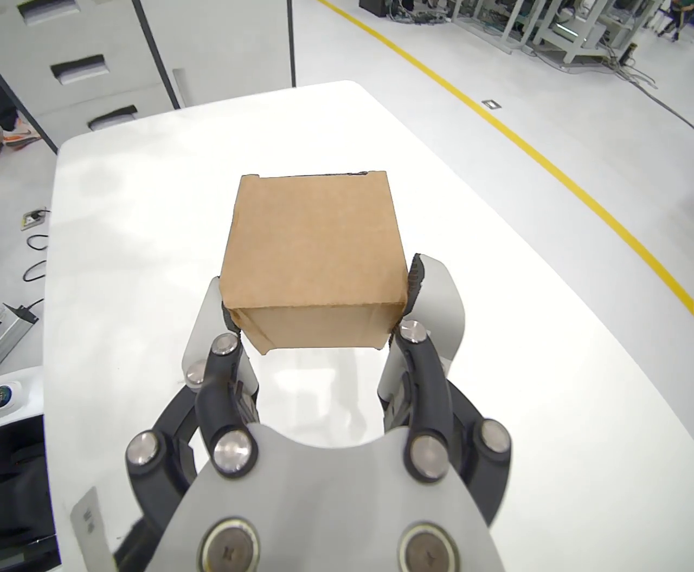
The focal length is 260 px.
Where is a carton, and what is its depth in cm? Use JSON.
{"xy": [314, 254], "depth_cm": 10.6}
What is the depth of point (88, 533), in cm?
18.9
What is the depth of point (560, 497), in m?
0.22
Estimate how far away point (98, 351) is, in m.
0.26
